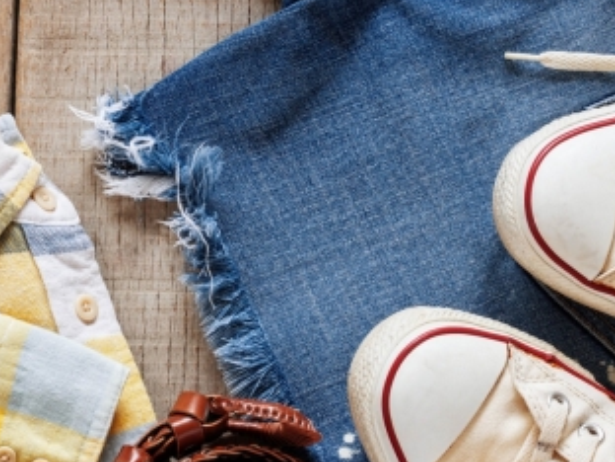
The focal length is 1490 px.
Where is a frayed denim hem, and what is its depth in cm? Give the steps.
Position in the image: (196, 237)
Endpoints: (113, 95), (278, 399)
Size in pixels = √((278 − 113)² + (399 − 95)²) = 346 px
True size ≈ 17.0 cm
Depth = focal length × true size / size in pixels = 1490 × 17.0 / 346 = 73.2 cm
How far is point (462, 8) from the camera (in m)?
0.729
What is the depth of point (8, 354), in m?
0.713
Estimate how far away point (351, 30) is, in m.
0.733
